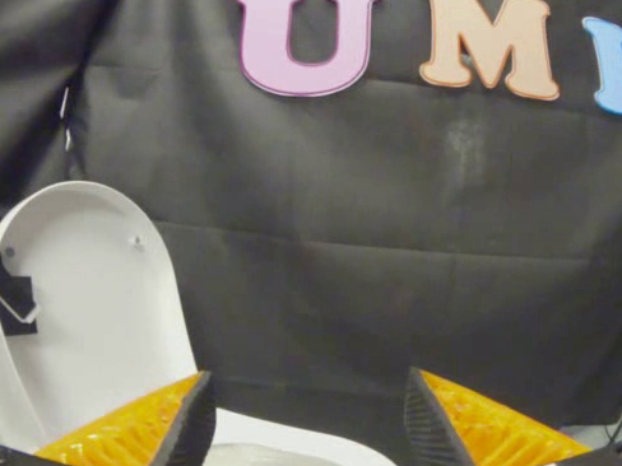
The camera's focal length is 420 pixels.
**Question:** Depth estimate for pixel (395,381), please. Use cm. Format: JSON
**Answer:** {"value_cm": 81.0}

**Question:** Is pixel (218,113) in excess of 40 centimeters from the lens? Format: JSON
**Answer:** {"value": true}

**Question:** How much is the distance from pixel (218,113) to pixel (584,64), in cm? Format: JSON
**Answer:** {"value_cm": 82.5}

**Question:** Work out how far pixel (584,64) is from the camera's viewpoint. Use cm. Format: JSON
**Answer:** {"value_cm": 72.6}

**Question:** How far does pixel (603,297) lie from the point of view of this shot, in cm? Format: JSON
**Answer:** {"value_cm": 77.6}

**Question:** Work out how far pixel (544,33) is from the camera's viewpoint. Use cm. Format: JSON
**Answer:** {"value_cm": 71.3}

